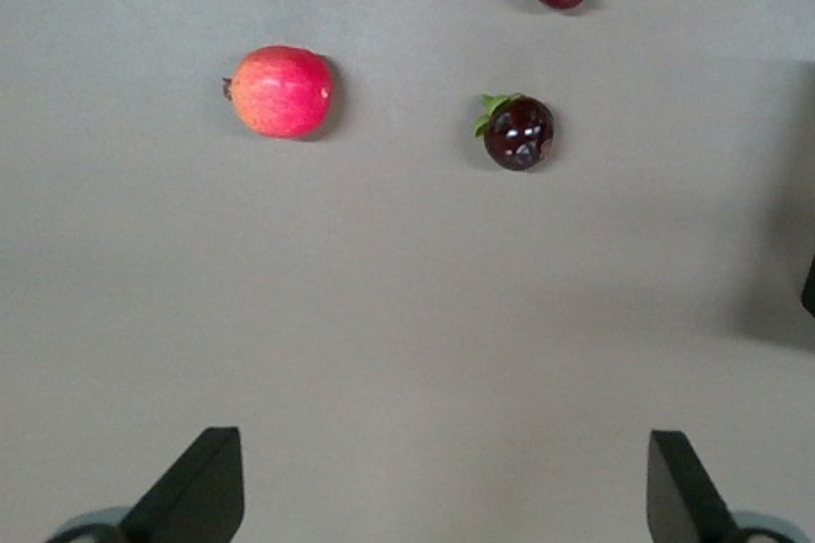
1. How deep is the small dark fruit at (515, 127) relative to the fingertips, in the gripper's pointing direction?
about 0.398 metres
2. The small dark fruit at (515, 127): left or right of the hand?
right
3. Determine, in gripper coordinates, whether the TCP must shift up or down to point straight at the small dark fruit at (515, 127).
up
